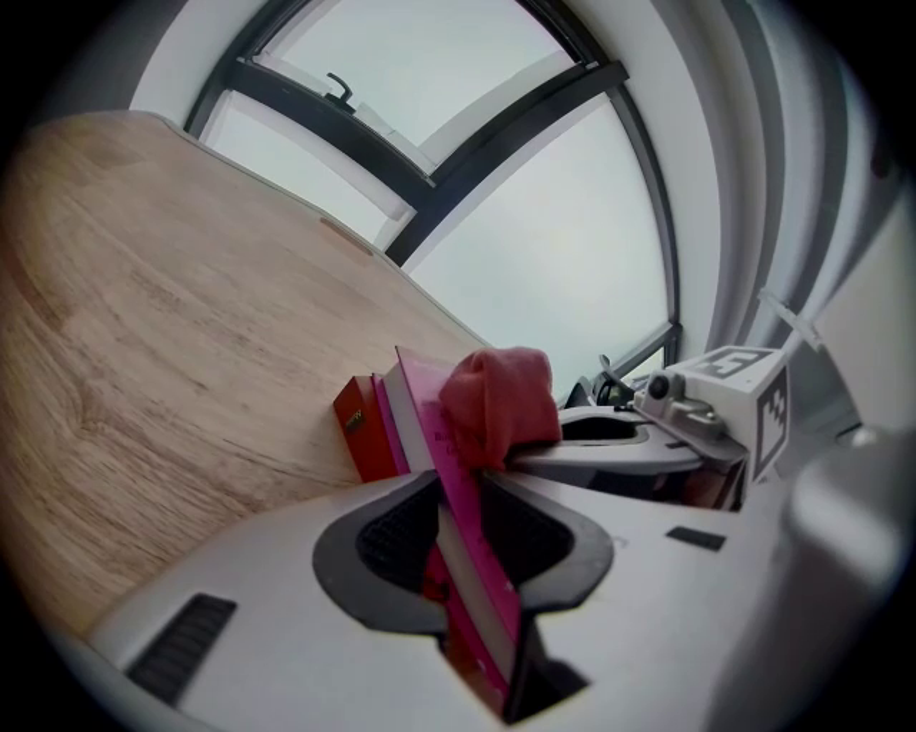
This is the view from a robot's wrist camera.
Is the red cloth's width under 10 cm?
Answer:
yes
What's the z-distance of the red cloth from the camera?
Answer:
10.2 cm
